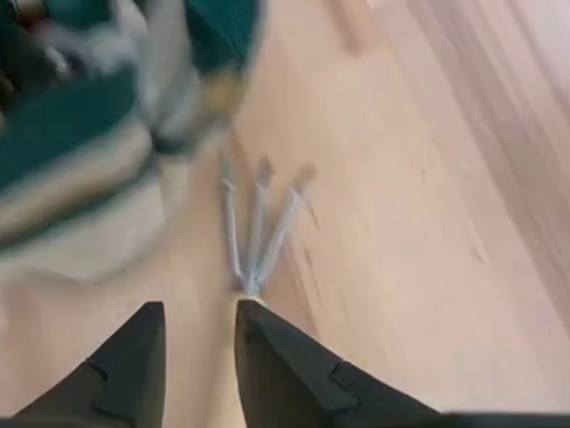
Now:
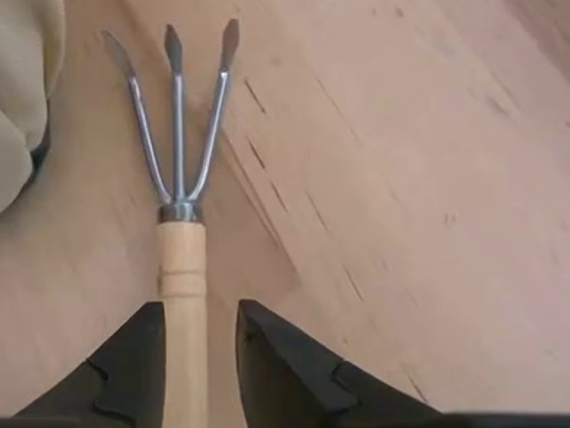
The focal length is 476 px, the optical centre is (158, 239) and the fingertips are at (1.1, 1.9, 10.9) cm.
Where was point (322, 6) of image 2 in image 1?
[374, 162]
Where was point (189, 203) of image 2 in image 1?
[256, 284]
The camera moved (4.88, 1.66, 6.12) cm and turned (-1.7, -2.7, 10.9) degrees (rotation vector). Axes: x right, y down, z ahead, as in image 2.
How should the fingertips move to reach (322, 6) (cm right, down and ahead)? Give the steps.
In image 1: (374, 162)
Lens distortion: small
Corrected for the turn = (374, 162) rotated by (1.7, 2.7, -10.9) degrees = (383, 103)
Disparity in y = 103 − 6 = 97 px
Pixels from centre = 103 − 239 = -136 px
Depth = (focal length × move down − pixels from centre × move ahead) ÷ disparity = (476 × 1.66 − (-136) × 6.12) ÷ 97 = (790.16 − (-832.32)) ÷ 97 = 1622.48 ÷ 97 = 16.7 cm
Right of the camera = (x − centre x) × depth ÷ focal length = (322 − 158) × 16.7 ÷ 476 = 5.8 cm
Down from the camera = (y − centre y) × depth ÷ focal length = (6 − 239) × 16.7 ÷ 476 = -8.2 cm
Offset = (right, down, depth) − fingertips = (5.8, -8.2, 16.7) − (1.1, 1.9, 10.9) = (4.7, -10.1, 5.8) cm
Between the fingers? no
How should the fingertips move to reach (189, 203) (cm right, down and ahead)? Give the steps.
In image 1: (256, 284)
Lens distortion: small
Corrected for the turn = (256, 284) rotated by (1.7, 2.7, -10.9) degrees = (285, 249)
Disparity in x = 285 − 189 = 96 px
Pixels from centre = 285 − 158 = 127 px
Depth = (focal length × move right − pixels from centre × move ahead) ÷ disparity = (476 × 4.88 − 127 × 6.12) ÷ 96 = (2322.88 − 777.24) ÷ 96 = 1545.64 ÷ 96 = 16.1 cm
Right of the camera = (x − centre x) × depth ÷ focal length = (189 − 158) × 16.1 ÷ 476 = 1.0 cm
Down from the camera = (y − centre y) × depth ÷ focal length = (203 − 239) × 16.1 ÷ 476 = -1.2 cm
Offset = (right, down, depth) − fingertips = (1.0, -1.2, 16.1) − (1.1, 1.9, 10.9) = (-0.1, -3.1, 5.2) cm
Between the fingers? no
